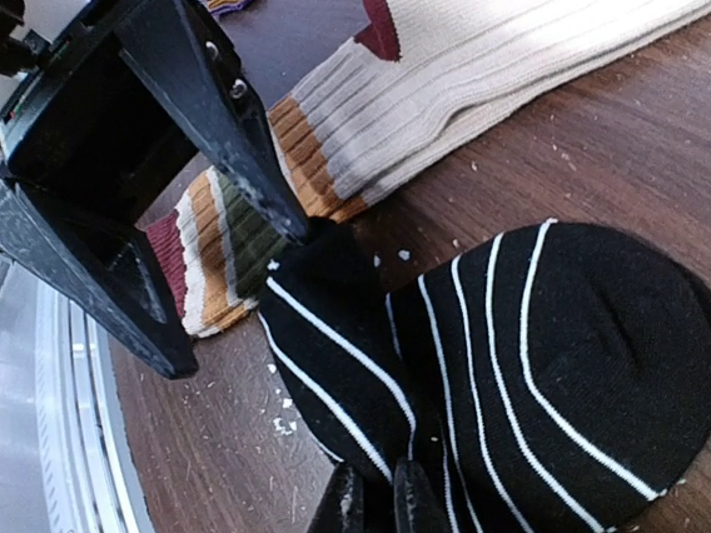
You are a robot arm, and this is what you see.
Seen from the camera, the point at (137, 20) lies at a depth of 3.5 inches.
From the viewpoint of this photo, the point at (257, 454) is 5.3 inches away.
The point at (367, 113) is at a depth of 5.9 inches.
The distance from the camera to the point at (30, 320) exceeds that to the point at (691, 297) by 11.6 inches.
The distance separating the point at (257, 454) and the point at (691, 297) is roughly 5.4 inches.
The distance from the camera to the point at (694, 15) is 3.5 inches.
